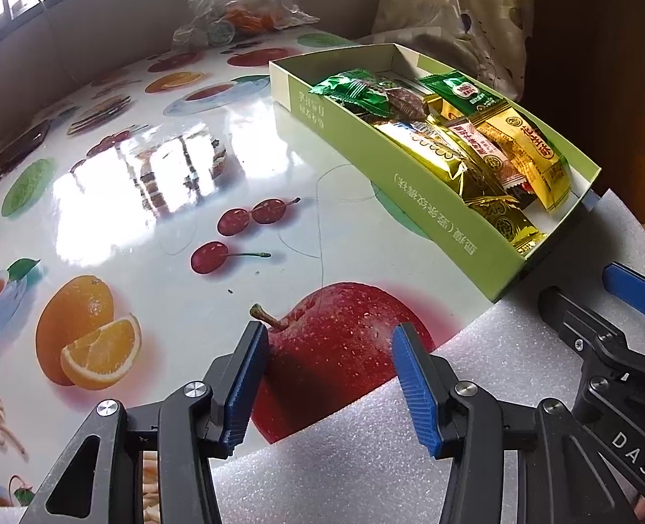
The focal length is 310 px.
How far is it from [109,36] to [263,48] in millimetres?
332

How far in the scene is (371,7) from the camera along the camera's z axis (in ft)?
1.832

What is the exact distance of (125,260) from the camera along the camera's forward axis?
0.488 feet

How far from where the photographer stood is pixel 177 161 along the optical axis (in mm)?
199

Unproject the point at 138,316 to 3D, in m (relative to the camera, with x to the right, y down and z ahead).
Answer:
(-0.090, 0.027, 0.130)

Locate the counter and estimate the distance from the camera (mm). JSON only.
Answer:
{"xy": [179, 196], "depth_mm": 176}

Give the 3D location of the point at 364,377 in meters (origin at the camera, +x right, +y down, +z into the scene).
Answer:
(0.017, 0.047, 0.117)

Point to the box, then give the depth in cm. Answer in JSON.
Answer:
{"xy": [410, 196], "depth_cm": 15.5}

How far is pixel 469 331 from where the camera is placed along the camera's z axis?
0.121 m

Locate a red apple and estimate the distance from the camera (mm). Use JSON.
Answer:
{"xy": [330, 367], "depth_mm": 120}

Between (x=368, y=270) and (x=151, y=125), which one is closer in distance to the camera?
(x=368, y=270)

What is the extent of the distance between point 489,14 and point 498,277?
632 mm

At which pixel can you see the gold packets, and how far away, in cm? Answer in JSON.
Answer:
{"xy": [455, 166], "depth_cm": 13.3}

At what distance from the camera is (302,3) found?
0.495m

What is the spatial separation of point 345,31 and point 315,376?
2.497 ft

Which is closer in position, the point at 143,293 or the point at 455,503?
the point at 455,503

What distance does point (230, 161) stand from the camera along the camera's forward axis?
0.196 meters

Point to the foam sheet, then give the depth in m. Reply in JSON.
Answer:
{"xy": [380, 492], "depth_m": 0.086}

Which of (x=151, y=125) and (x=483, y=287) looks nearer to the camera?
(x=483, y=287)

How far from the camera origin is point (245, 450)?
100mm

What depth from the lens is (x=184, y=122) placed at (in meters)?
0.233

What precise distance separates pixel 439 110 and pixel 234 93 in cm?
19.3
